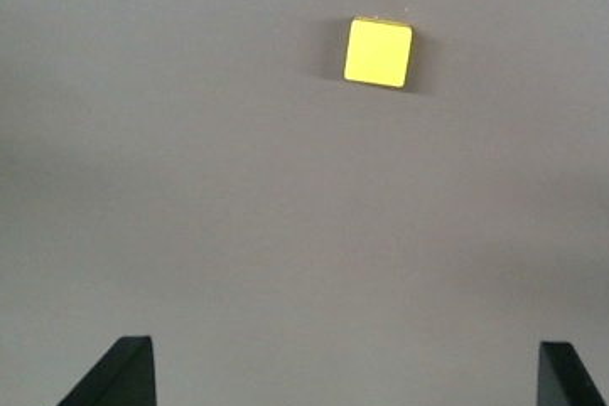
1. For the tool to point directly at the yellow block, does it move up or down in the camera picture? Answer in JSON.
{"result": "up"}
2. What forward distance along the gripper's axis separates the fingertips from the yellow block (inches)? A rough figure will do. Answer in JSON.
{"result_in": 16}
